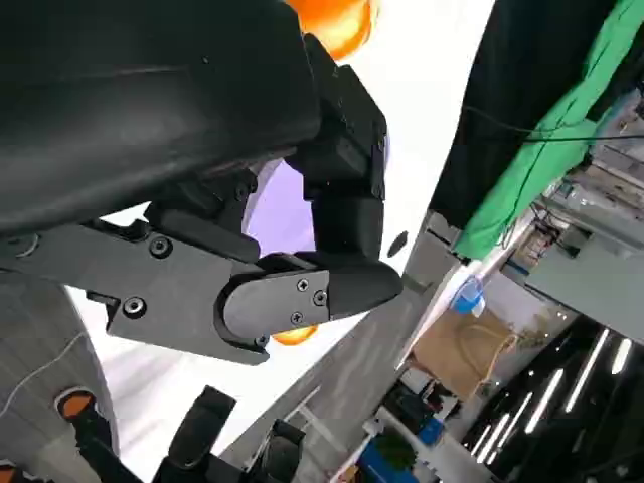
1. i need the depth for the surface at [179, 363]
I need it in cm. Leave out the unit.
39.0
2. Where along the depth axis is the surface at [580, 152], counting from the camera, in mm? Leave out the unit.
1226
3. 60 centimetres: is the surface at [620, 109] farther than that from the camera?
Yes.
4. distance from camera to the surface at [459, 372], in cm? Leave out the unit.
126.5
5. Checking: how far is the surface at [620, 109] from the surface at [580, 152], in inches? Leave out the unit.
7.2
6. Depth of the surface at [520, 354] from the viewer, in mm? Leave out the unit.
5336
